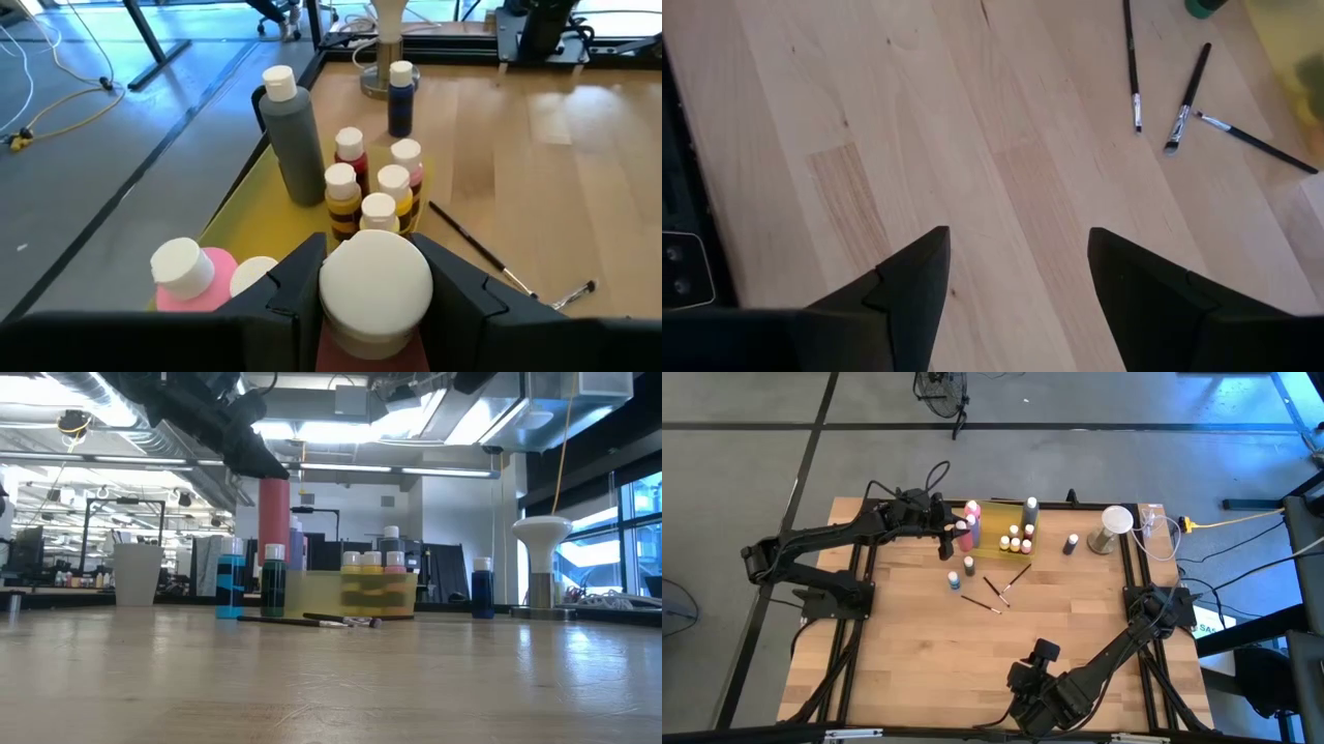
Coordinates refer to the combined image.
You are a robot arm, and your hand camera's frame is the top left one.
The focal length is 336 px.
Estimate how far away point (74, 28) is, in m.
3.246
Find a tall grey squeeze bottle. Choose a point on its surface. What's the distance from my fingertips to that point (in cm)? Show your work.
Where the fingertips would meet: at (365, 247), depth ≈ 11.0 cm
Tall grey squeeze bottle: at (292, 131), depth ≈ 31.8 cm
Ahead = object depth − fingertip depth = 31.8 − 11.0 = 20.8 cm
Right of the fingertips ≈ -4.9 cm
Down from the fingertips ≈ -7.4 cm
Straight-line distance = √(ahead² + right² + down²) = √(20.8² + (-4.9)² + (-7.4)²) = 22.6 cm
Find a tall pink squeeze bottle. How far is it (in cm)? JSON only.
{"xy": [188, 278], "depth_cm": 17.3}
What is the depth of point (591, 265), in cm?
31.3
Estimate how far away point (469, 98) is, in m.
0.507
